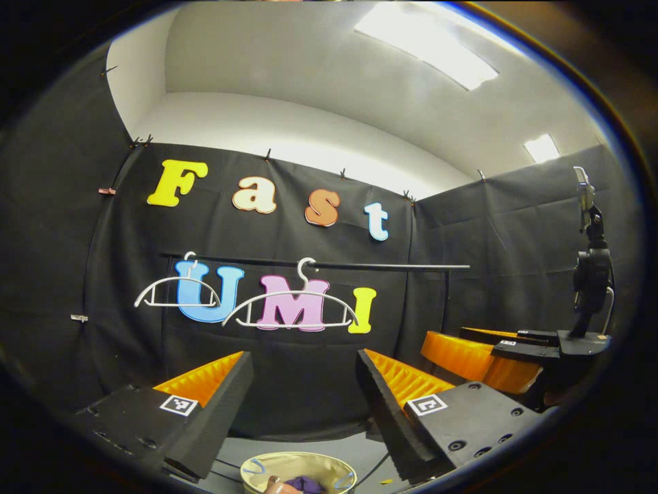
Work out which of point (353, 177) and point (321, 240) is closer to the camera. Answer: Point (321, 240).
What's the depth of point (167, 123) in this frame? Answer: 1.20 m.
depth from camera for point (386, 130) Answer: 2.16 m.
